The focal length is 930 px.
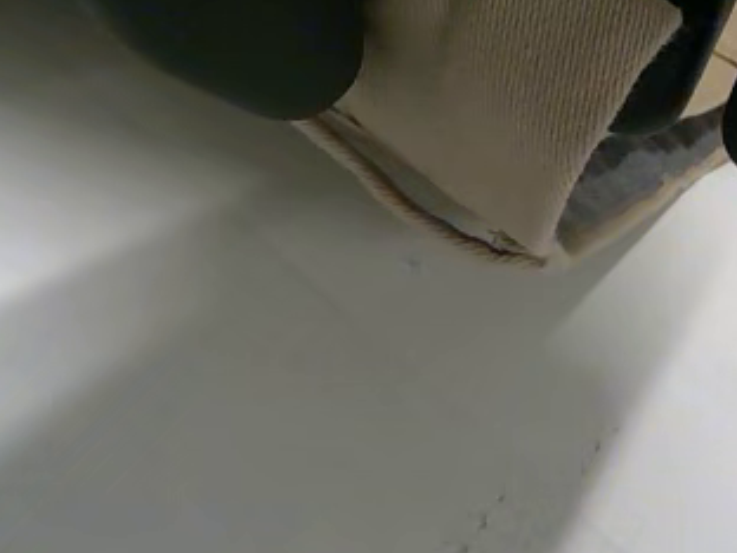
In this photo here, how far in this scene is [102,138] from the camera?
185mm

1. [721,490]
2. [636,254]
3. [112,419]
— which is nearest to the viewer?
[112,419]

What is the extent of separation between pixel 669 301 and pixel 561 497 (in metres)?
0.068

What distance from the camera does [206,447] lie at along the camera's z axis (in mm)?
150

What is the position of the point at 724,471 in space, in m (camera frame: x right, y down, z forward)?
(0.070, 0.039, 0.182)

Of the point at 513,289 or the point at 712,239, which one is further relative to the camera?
the point at 712,239

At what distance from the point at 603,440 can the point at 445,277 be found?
0.045 metres

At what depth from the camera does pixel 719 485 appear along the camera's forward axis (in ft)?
0.586

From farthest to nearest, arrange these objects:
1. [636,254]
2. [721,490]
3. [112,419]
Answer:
1. [636,254]
2. [721,490]
3. [112,419]

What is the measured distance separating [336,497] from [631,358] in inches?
2.99

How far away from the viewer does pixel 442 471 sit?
0.161 metres

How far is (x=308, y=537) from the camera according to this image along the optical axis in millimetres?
146

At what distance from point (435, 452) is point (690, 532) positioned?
0.164ft

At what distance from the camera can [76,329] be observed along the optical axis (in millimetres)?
156

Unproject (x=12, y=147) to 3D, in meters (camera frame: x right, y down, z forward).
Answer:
(-0.064, -0.024, 0.176)

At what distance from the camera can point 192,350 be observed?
0.161 metres

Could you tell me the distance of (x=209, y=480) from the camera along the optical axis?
146mm

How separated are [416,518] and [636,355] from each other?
68 mm

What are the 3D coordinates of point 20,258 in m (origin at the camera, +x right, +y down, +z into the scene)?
(-0.056, -0.003, 0.162)

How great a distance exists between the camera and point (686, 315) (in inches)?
8.28

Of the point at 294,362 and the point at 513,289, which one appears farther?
the point at 513,289

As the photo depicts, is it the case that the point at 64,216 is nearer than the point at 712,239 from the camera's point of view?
Yes

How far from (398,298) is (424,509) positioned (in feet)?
0.142
